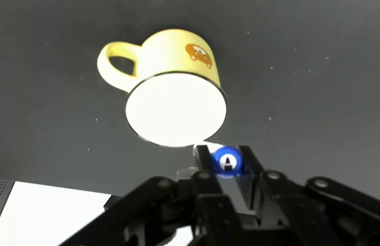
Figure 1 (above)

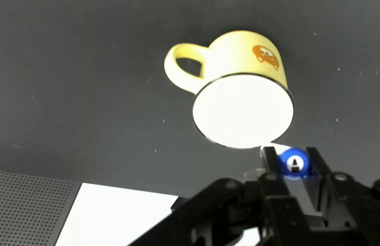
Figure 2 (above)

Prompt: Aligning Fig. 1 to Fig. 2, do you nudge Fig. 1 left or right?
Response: right

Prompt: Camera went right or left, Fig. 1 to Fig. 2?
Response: left

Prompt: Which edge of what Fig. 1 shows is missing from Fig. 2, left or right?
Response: right

